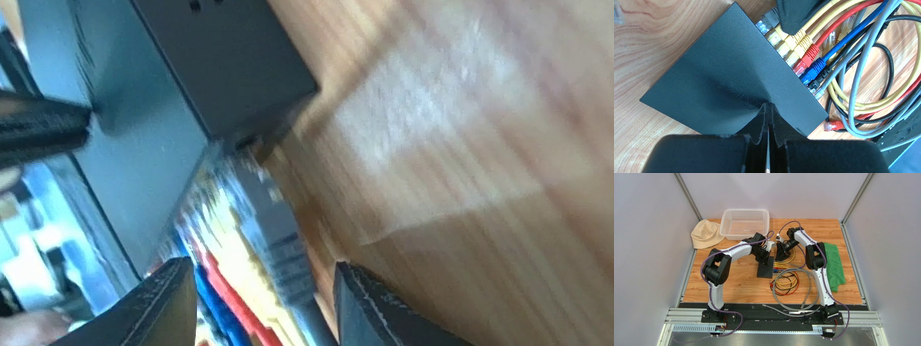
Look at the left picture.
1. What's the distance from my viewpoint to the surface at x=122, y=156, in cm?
18.4
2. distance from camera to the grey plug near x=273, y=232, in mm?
146
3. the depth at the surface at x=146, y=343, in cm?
9.6
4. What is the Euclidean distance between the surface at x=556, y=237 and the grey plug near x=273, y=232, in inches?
2.8
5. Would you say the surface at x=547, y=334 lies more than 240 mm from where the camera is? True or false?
False.
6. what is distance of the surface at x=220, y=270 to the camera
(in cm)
18.8
